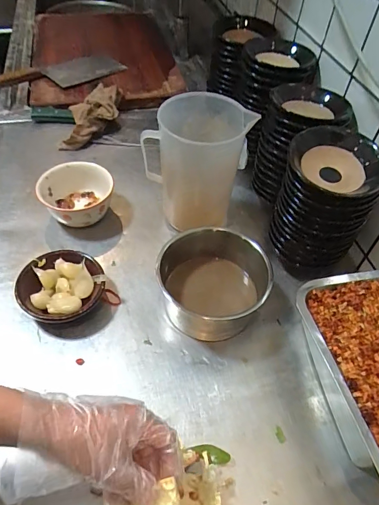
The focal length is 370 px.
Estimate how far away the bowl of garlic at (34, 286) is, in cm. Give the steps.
Edges: (14, 287), (104, 287)
Real size ≈ 13.2 cm
Size in pixels = 104 - 14 = 90 px
Depth = focal length × real size / size in pixels = 370 × 13.2 / 90 = 54.3 cm
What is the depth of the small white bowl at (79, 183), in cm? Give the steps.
Edges: (35, 191), (112, 191)
Real size ≈ 13.5 cm
Size in pixels = 112 - 35 = 77 px
Depth = focal length × real size / size in pixels = 370 × 13.5 / 77 = 64.9 cm
